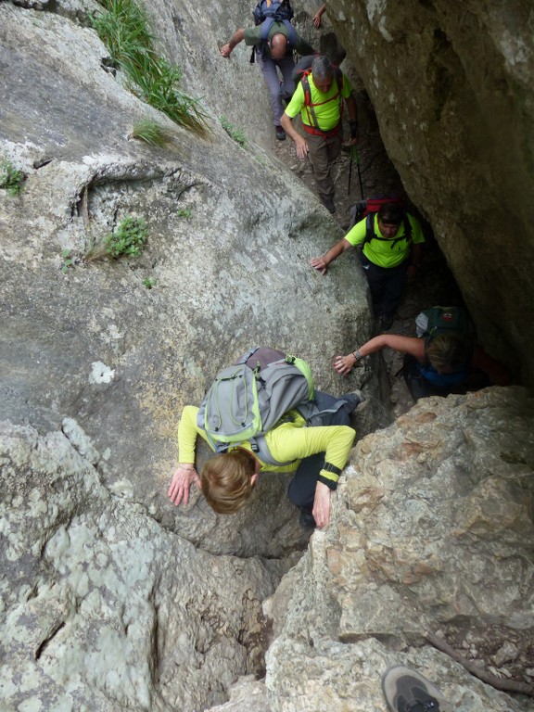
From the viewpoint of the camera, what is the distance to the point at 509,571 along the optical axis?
2.59 metres

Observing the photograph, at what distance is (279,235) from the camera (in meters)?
5.17

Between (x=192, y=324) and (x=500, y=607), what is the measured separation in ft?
9.54

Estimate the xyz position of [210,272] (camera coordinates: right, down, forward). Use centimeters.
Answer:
(-52, -78, 439)

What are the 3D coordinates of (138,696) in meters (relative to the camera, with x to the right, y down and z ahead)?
(-0.74, 1.95, 2.71)

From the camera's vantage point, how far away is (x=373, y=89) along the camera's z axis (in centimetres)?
418

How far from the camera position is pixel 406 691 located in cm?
232

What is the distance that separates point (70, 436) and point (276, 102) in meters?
6.66

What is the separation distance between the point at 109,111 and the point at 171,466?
3326 millimetres

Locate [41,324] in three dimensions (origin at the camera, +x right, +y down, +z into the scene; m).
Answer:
(-1.62, -0.23, 3.40)

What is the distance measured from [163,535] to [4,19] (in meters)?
4.70

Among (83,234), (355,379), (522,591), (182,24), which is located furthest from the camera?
(182,24)

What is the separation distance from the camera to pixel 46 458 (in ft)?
9.86

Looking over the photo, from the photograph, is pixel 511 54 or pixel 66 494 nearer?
pixel 511 54

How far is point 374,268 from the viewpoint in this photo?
6141mm

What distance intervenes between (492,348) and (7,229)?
15.8ft

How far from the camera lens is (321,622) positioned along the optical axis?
9.61ft

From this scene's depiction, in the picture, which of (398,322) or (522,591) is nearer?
(522,591)

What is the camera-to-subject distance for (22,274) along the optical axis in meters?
3.46

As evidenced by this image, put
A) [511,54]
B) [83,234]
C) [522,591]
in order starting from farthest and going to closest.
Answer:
[83,234] > [522,591] > [511,54]

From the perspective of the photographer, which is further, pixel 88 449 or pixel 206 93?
pixel 206 93

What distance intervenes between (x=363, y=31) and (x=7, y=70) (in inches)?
117

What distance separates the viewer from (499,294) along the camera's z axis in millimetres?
4281
